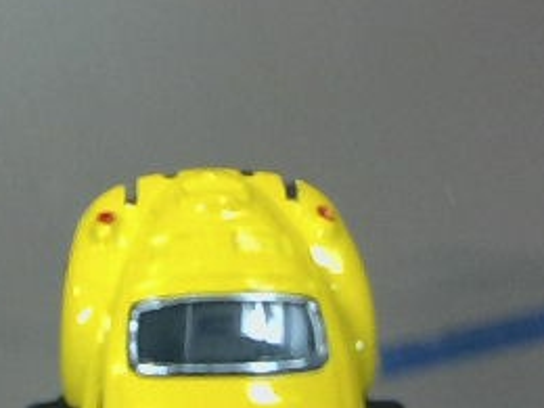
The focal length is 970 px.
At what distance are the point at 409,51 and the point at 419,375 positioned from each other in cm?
9.8

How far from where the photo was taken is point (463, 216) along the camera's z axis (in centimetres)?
29.4

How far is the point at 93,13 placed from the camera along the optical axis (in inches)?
11.15

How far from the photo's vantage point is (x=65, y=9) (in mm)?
283

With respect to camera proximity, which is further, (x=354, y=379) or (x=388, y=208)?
(x=388, y=208)

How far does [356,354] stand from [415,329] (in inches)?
6.11

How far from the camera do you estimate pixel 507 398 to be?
0.305 meters

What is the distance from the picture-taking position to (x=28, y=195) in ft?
0.970

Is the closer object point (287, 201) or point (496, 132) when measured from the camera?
point (287, 201)

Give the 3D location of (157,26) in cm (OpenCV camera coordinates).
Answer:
(-3.4, -5.3, 28.4)

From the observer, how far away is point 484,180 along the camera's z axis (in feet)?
0.957

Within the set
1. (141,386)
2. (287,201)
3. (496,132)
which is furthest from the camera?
(496,132)

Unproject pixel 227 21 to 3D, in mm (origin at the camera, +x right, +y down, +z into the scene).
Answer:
(-13, -54, 283)

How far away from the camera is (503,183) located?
11.48 inches

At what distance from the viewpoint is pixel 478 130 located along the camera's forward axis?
0.289 m

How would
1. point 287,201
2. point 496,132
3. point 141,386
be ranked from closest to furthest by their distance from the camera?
point 141,386
point 287,201
point 496,132

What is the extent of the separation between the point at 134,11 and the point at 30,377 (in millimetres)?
121

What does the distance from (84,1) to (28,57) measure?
2.5 cm

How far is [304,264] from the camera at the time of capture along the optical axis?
0.478 ft

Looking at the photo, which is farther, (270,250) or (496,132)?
(496,132)

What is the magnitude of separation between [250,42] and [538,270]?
10.7cm

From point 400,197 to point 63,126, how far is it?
103 millimetres

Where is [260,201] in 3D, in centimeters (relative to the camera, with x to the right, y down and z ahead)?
(-0.2, 0.0, 15.4)
